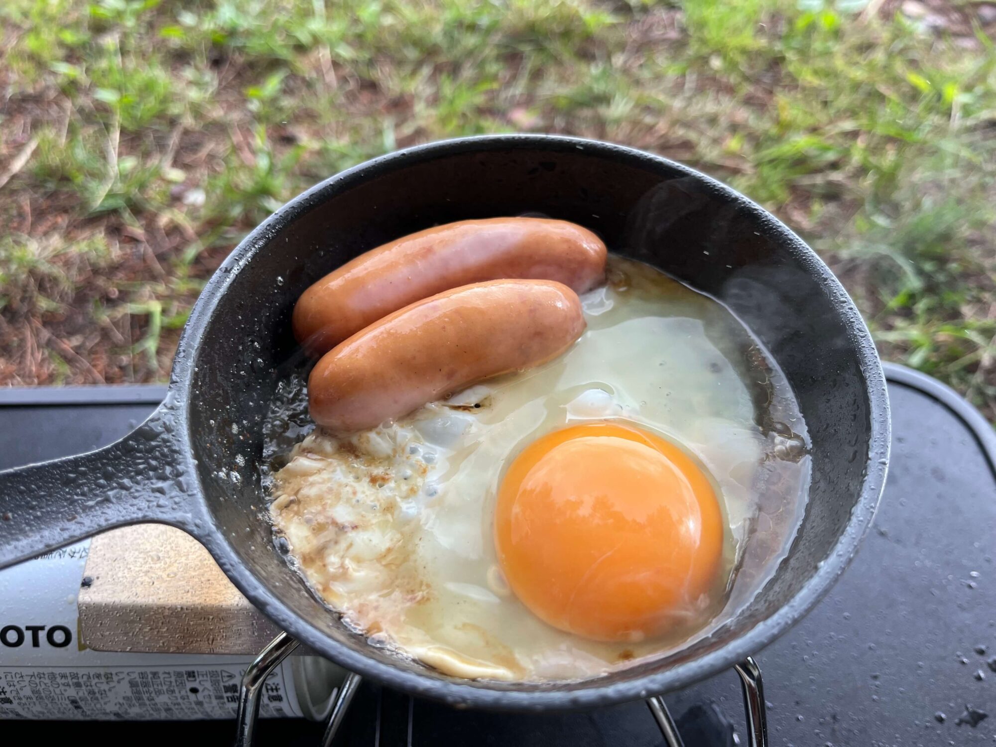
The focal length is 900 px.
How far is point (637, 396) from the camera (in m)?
0.178
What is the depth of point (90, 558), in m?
0.165
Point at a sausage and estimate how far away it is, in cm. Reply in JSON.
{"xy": [445, 272], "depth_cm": 17.6}
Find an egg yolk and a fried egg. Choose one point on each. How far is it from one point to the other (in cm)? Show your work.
Egg yolk: pixel (608, 532), depth: about 15.7 cm
Fried egg: pixel (560, 496), depth: about 16.1 cm
Difference in the image plane: about 1.0 cm
Depth difference = 16.1 - 15.7 = 0.4 cm
Distance = sqrt(difference in the image plane^2 + depth difference^2) = sqrt(1.0^2 + 0.4^2) = 1.1 cm
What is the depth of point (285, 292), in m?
0.174
